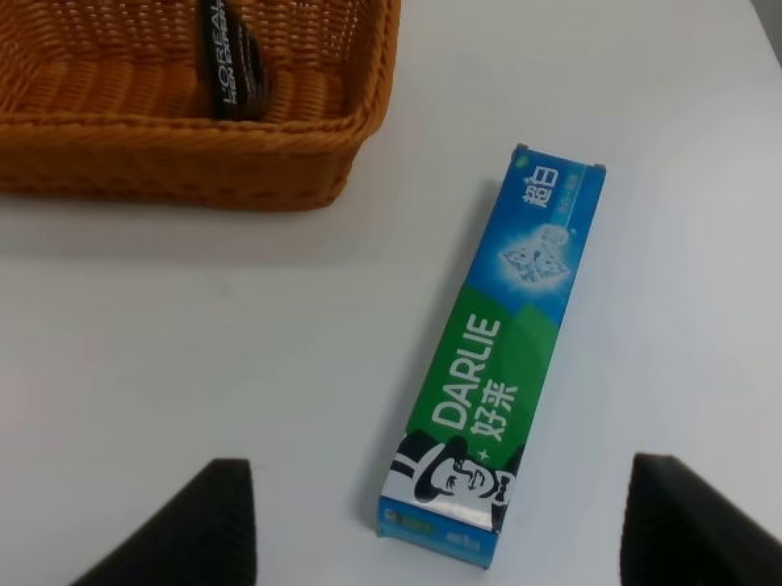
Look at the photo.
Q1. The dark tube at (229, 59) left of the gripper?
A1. Yes

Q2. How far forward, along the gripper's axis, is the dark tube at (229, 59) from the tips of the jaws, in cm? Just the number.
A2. 35.8

